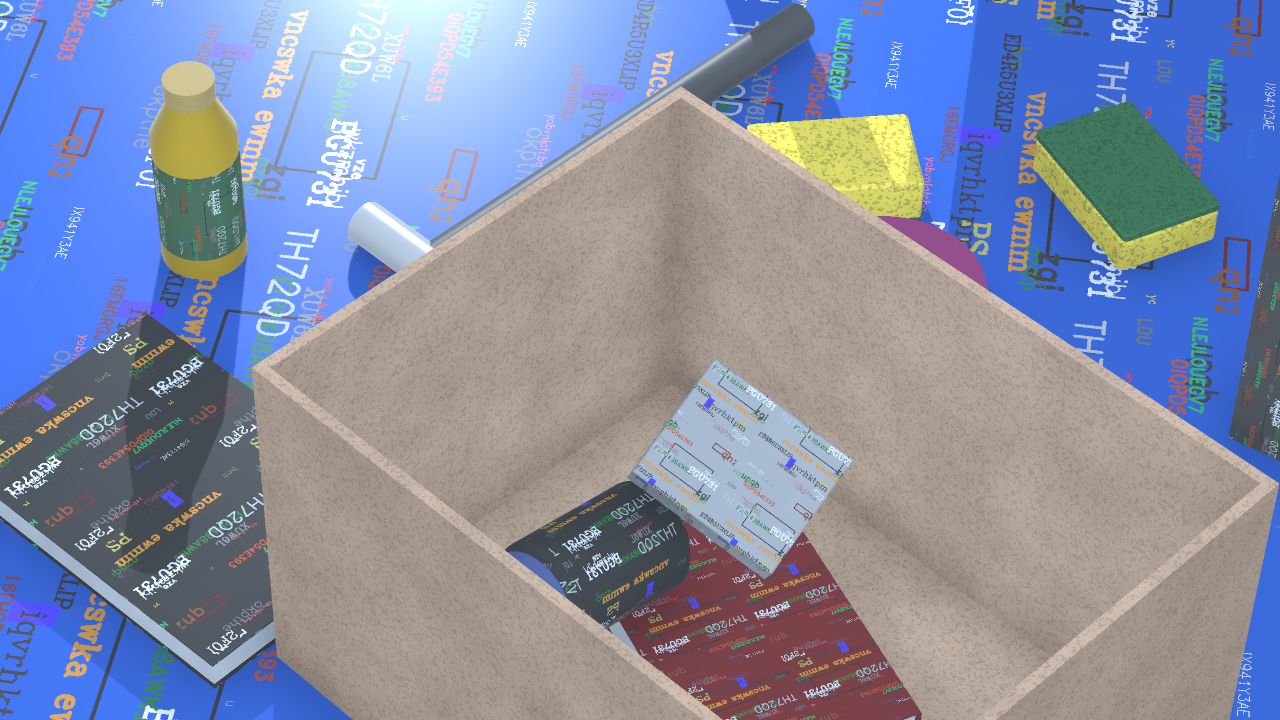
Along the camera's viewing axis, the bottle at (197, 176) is 2.05 m out.
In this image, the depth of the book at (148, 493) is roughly 1.97 m.
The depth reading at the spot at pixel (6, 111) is 2.21 m.
